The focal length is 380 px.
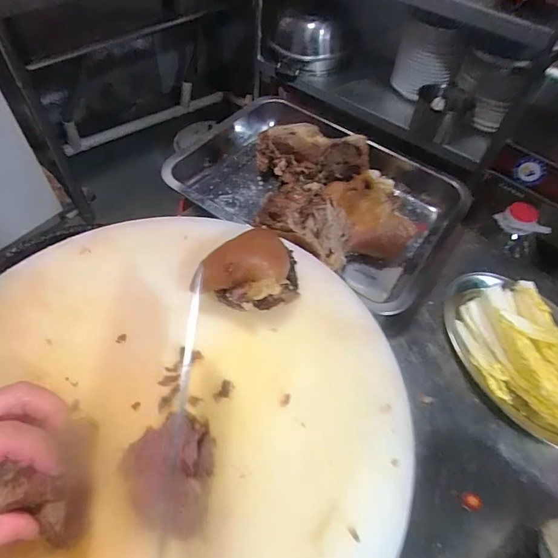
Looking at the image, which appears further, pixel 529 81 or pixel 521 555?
pixel 529 81

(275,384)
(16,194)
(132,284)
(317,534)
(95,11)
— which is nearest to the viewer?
(317,534)

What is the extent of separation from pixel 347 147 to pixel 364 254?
0.527 ft

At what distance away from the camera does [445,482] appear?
341 mm

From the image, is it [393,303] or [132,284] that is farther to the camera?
[393,303]

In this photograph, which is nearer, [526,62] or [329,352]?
[329,352]

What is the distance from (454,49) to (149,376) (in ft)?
4.69

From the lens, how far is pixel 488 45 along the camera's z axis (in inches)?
45.91

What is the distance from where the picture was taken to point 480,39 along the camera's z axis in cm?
116.7

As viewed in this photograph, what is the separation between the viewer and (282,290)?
13.26 inches

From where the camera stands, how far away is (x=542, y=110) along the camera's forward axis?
974 millimetres

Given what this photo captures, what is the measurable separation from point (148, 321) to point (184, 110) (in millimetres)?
2040

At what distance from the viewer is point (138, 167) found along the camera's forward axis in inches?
79.26

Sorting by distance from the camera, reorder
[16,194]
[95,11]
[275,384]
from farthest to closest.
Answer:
[16,194] → [95,11] → [275,384]

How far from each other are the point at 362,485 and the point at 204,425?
12.0 cm

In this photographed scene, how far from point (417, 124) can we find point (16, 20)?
1.21 meters

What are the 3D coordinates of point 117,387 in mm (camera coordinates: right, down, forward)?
(-125, 84, 294)

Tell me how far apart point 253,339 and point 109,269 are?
0.507 feet

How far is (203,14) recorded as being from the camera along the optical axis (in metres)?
1.72

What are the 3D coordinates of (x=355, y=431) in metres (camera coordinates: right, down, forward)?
(0.058, 0.115, 0.289)

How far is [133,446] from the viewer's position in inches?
10.49

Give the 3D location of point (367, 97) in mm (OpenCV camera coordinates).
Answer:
(359, -739, 1553)

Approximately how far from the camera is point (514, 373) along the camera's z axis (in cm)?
39.1
